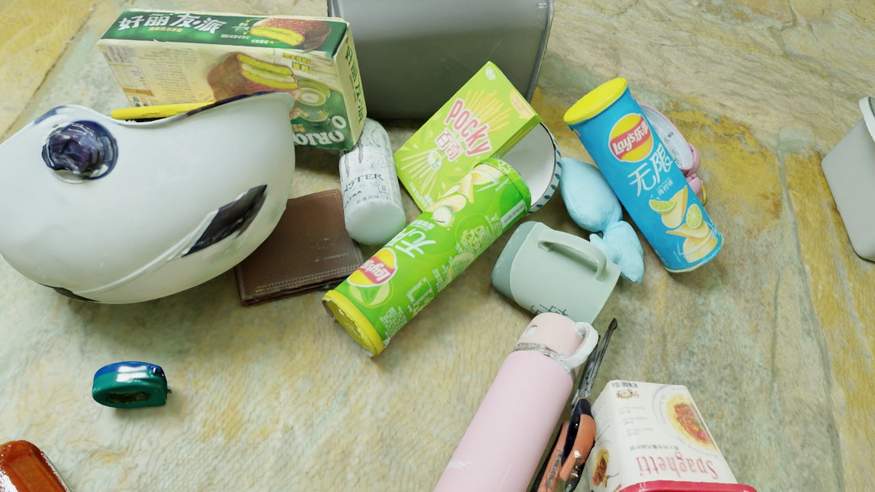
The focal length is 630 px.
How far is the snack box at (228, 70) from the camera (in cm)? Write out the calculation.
Edge pixels: (112, 73), (362, 85)
Actual size ≈ 24.9 cm
Size in pixels = sqrt((362 - 112)^2 + (85 - 73)^2) = 250 px
Distance = focal length * actual size / size in pixels = 630 * 24.9 / 250 = 62.7 cm
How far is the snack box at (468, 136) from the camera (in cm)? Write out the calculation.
Edge pixels: (407, 190), (517, 90)
Actual size ≈ 15.9 cm
Size in pixels = sqrt((517 - 407)^2 + (190 - 90)^2) = 149 px
Distance = focal length * actual size / size in pixels = 630 * 15.9 / 149 = 67.2 cm
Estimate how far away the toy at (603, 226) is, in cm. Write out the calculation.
Edge pixels: (562, 157), (642, 280)
Actual size ≈ 16.1 cm
Size in pixels = sqrt((642 - 562)^2 + (280 - 157)^2) = 147 px
Distance = focal length * actual size / size in pixels = 630 * 16.1 / 147 = 69.0 cm
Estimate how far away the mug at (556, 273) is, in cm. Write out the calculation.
Edge pixels: (503, 248), (607, 300)
Actual size ≈ 11.2 cm
Size in pixels = sqrt((607 - 503)^2 + (300 - 248)^2) = 116 px
Distance = focal length * actual size / size in pixels = 630 * 11.2 / 116 = 60.8 cm
